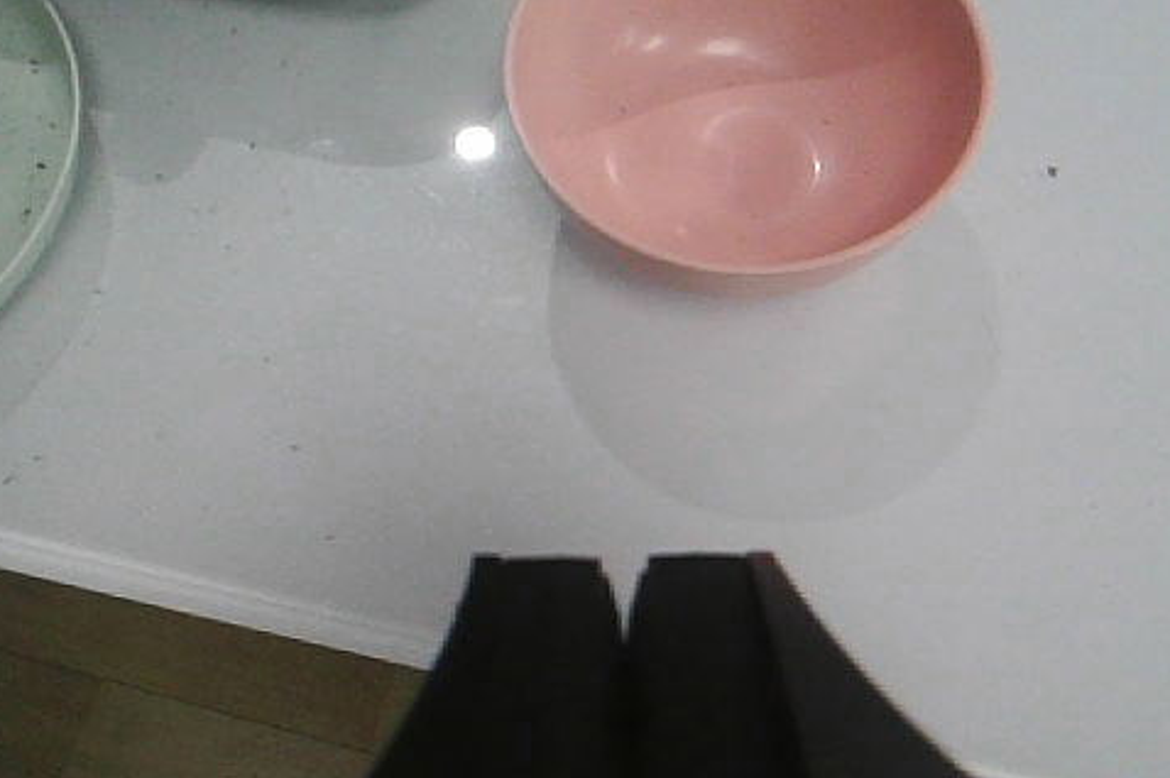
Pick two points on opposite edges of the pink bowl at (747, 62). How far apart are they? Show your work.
Actual span: about 13.4 cm
Opposite edges: (505, 60), (986, 93)
Span in pixels = sqrt((986 - 505)^2 + (93 - 60)^2) = 482 px
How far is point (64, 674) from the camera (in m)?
1.103
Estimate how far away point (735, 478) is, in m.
0.348
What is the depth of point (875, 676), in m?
0.325
